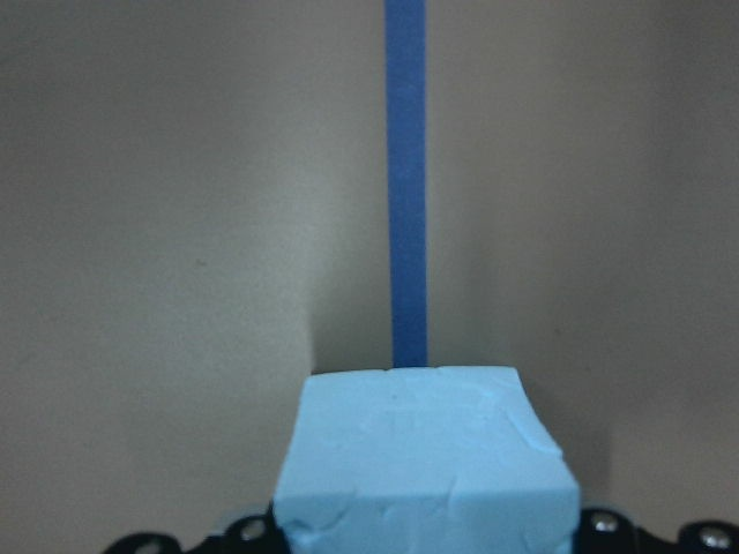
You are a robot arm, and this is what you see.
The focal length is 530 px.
The actual distance between point <158, 420> and point <599, 284> is close to 14 centimetres.
From the viewpoint of this photo, point <390, 343> is 15 centimetres away.
In this image, the depth of point <464, 17> is roughly 13 centimetres.
In this image, the depth of point <199, 259> is roughly 15 centimetres.
Checking point <599, 284> against point <158, 420>, the farther from the camera turns out to be point <158, 420>.
From the viewpoint of this photo, point <77, 298> is 16 centimetres away.
A straight line from point <199, 259> to point <77, 298> would be 4 centimetres long.
The distance from the camera to point <536, 356> is 15 centimetres.
